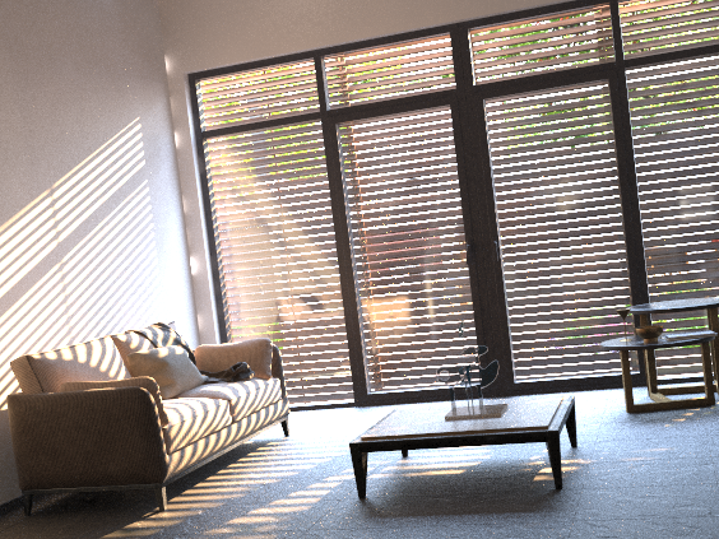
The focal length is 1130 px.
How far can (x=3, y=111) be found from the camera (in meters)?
6.85

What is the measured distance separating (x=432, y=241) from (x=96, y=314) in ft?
9.26

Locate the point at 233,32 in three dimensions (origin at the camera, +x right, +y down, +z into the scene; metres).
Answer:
(-1.03, -1.93, 9.24)

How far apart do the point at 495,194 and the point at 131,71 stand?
298 cm

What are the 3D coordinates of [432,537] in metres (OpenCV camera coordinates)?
(0.32, 1.16, 4.88)

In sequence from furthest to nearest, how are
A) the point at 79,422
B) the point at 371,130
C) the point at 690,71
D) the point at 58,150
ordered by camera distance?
the point at 371,130 > the point at 690,71 > the point at 58,150 > the point at 79,422

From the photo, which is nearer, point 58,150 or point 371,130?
point 58,150

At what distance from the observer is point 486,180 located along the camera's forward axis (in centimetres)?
889

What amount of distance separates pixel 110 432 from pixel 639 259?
14.6 feet

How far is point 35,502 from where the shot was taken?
6.57 meters

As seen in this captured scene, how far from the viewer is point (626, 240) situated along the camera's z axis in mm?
8658

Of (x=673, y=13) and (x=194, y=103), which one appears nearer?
(x=673, y=13)

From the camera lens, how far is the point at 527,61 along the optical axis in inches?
349

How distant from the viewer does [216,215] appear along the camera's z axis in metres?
9.54

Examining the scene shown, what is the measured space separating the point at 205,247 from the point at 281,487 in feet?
11.6

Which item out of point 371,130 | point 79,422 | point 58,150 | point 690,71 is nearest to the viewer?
point 79,422

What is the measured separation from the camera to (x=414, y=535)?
4.93m

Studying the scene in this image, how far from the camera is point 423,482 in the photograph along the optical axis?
6.03 metres

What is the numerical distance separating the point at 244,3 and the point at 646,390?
4.36 metres

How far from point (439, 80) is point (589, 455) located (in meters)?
3.76

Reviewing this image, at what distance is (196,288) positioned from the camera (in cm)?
942

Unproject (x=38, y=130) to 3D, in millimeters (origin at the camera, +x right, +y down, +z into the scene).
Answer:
(-2087, -909, 7245)

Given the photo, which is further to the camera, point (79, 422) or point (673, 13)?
point (673, 13)
